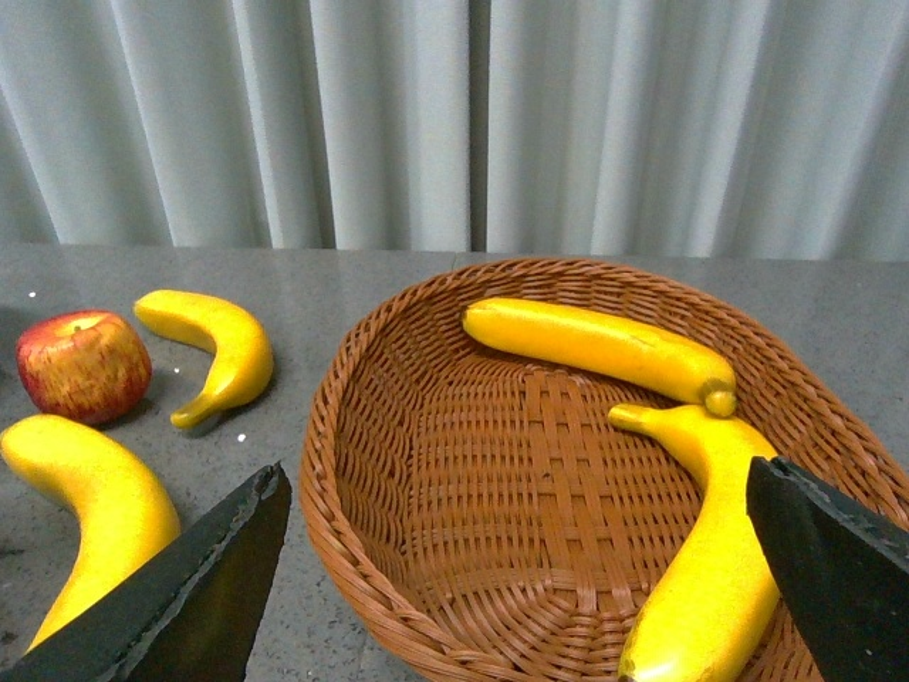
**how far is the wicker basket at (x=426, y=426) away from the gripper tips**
24.5 cm

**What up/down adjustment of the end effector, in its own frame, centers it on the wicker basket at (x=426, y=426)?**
14.4 cm down

